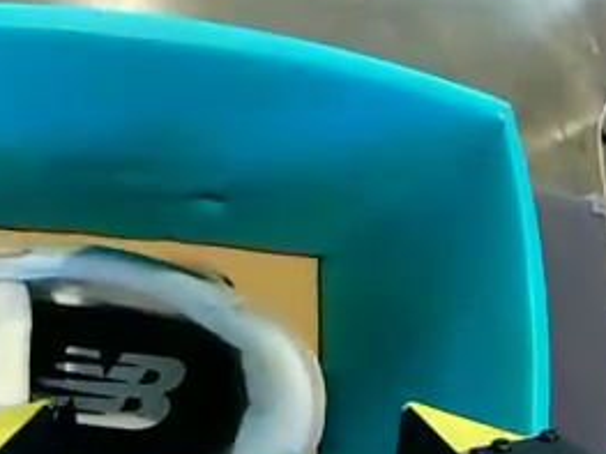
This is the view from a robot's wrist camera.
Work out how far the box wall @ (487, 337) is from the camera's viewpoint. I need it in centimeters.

13.9 centimeters

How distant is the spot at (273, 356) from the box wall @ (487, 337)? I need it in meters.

0.071 meters

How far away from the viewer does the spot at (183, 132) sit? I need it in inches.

5.3 inches

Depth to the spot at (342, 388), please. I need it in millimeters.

218 millimeters

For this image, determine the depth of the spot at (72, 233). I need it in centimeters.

20.1 centimeters

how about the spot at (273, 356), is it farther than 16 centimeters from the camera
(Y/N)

N

